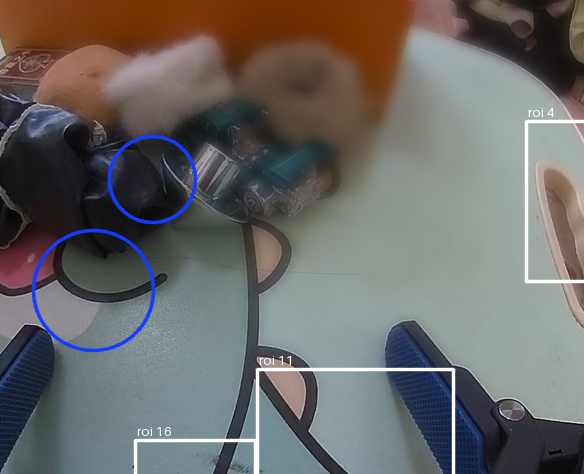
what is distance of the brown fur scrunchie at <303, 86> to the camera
about 147 millimetres
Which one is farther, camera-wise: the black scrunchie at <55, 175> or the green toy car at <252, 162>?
the green toy car
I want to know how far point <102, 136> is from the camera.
about 111 millimetres
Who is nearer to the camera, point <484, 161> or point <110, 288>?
point <110, 288>
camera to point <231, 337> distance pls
about 117 millimetres
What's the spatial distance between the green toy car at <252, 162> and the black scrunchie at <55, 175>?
about 67 millimetres
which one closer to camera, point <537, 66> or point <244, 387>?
point <244, 387>
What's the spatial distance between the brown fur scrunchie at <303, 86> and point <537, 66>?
about 952 millimetres
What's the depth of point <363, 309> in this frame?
about 128 millimetres
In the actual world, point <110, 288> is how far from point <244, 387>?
about 54 millimetres
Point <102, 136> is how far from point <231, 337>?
about 75 millimetres
